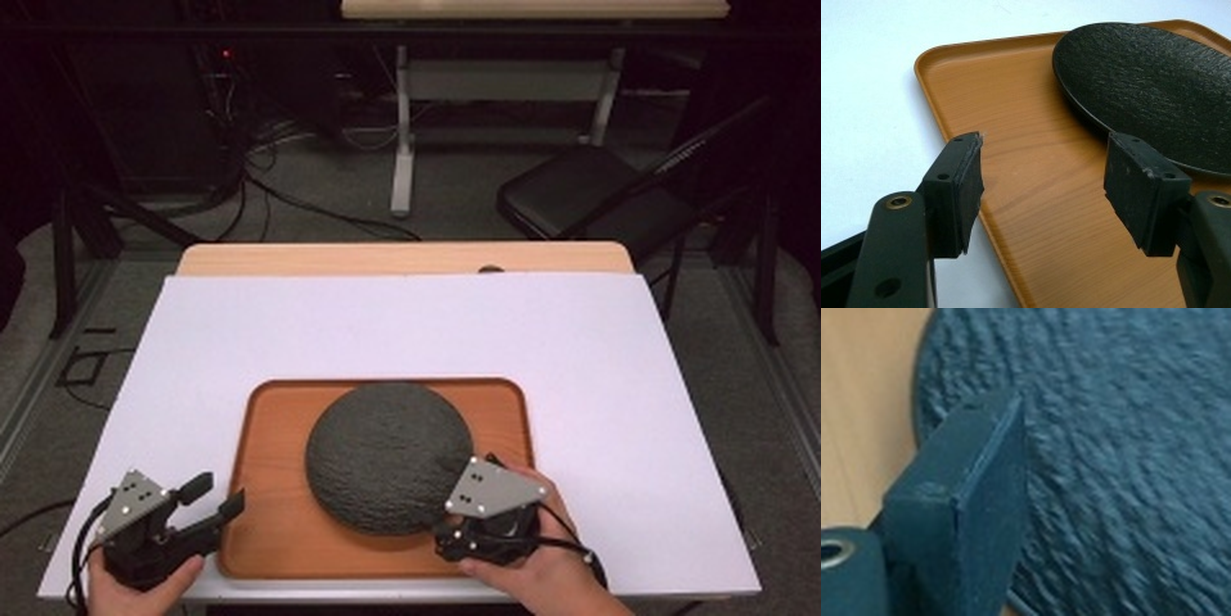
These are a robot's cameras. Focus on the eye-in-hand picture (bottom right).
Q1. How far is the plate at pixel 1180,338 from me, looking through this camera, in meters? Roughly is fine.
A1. Roughly 0.21 meters.

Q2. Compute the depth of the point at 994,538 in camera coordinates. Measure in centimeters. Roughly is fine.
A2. Roughly 9 centimeters.

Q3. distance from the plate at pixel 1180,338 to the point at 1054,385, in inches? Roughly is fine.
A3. Roughly 2 inches.

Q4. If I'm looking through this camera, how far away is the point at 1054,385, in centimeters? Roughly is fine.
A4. Roughly 20 centimeters.

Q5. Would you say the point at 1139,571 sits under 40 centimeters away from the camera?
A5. Yes.

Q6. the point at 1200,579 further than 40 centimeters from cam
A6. No.

